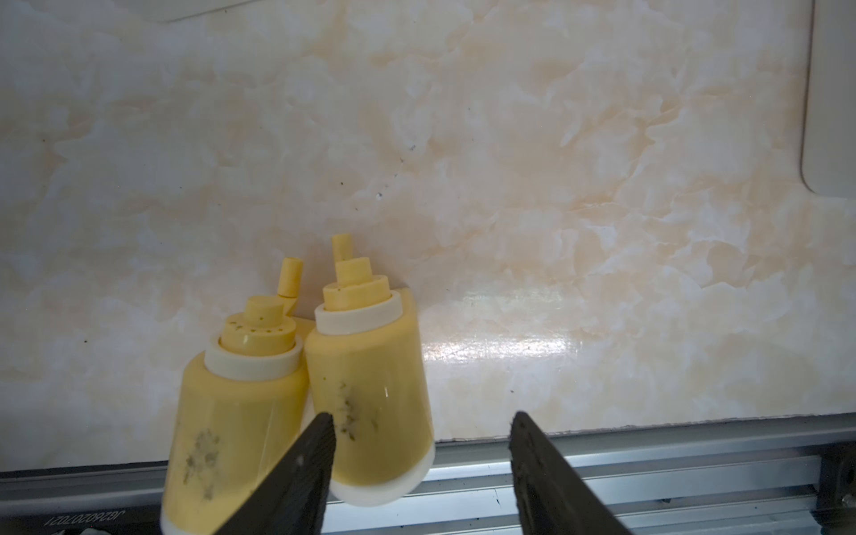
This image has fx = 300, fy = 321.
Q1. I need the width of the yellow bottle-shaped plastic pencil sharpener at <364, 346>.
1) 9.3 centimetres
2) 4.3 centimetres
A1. 2) 4.3 centimetres

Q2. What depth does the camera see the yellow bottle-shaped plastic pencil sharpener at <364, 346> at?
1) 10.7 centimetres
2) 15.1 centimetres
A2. 1) 10.7 centimetres

